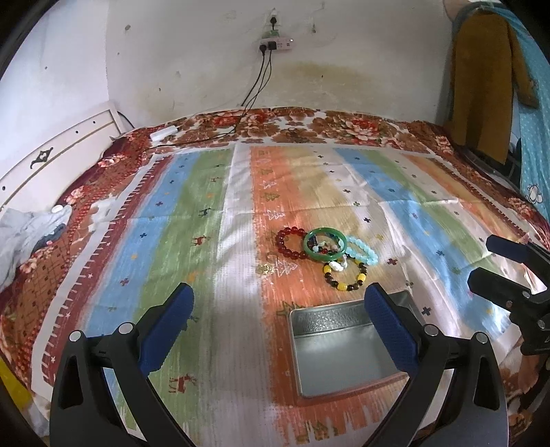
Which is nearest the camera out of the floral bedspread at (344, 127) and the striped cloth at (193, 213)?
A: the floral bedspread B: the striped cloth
B: the striped cloth
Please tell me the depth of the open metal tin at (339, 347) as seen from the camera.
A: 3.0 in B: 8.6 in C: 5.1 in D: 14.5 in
B: 8.6 in
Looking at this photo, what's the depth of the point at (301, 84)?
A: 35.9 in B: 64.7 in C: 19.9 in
A: 35.9 in
